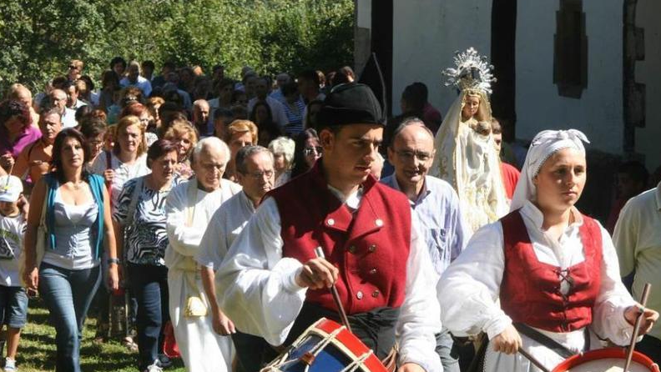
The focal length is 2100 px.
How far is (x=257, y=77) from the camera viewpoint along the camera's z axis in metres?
30.8

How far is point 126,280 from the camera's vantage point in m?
16.5

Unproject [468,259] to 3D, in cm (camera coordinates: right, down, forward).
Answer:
(55, 30, 842)

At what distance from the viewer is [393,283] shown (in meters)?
7.67

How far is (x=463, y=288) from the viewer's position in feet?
27.3

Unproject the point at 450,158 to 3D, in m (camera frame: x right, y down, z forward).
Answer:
(0.77, -0.18, 13.45)

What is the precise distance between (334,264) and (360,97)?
0.62m

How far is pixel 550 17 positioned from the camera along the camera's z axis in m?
29.5

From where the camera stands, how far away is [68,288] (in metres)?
14.1

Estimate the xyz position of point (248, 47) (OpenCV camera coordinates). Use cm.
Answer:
(-232, -390, 5929)

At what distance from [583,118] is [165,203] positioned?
14332mm

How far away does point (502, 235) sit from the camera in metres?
8.47

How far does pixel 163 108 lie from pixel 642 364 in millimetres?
14262

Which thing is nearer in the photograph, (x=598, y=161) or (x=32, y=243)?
(x=32, y=243)

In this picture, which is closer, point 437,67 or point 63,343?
point 63,343

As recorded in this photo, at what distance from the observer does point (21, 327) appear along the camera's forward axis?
15.8 m

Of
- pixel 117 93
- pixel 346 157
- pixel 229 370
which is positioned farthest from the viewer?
pixel 117 93

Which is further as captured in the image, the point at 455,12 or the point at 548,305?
the point at 455,12

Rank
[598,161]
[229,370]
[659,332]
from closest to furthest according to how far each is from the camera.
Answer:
1. [659,332]
2. [229,370]
3. [598,161]

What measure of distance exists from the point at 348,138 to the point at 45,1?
44785 mm

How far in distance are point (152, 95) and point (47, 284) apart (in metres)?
16.5

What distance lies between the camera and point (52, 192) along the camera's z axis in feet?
45.9

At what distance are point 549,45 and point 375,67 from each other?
3.51 meters
